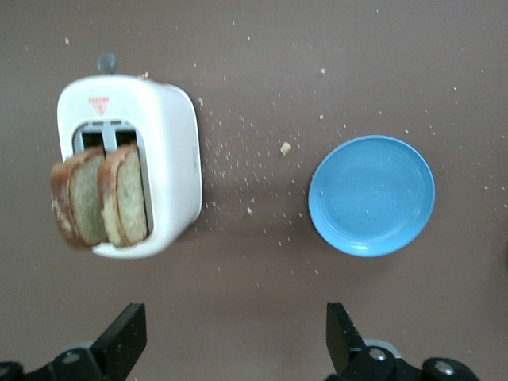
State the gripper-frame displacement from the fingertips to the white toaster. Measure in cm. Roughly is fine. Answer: 9cm to the left, then 7cm up, then 22cm forward
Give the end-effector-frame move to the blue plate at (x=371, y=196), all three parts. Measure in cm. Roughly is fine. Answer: 20cm to the right, then 3cm up, then 35cm forward
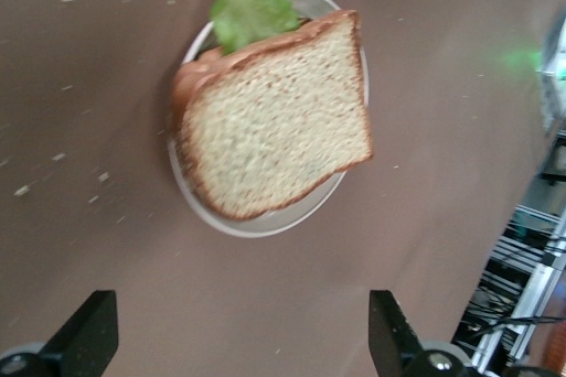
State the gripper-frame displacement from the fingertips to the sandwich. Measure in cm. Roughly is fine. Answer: 1cm to the right, then 6cm up, then 13cm forward
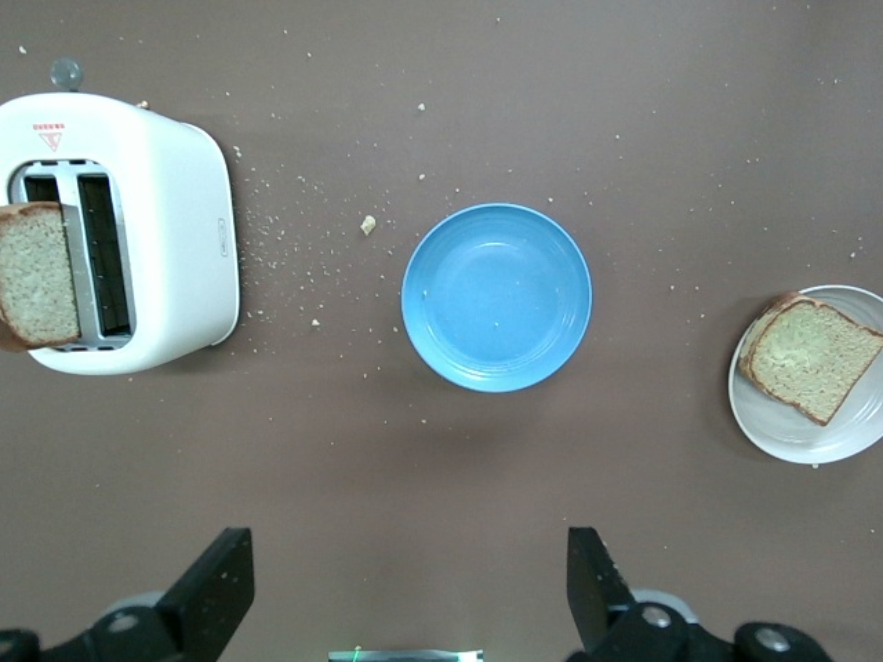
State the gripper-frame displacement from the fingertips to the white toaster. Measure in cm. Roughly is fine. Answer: 22cm to the left, then 12cm up, then 30cm forward
